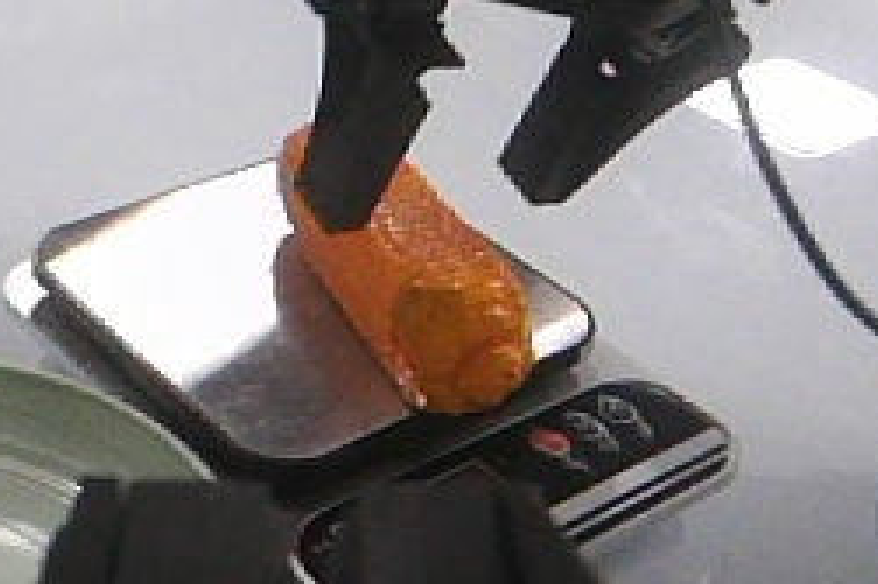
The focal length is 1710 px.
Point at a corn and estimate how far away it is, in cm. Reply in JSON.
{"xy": [428, 292], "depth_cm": 46.9}
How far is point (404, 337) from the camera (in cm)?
47.2
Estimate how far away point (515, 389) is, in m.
0.52
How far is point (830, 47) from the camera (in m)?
0.82
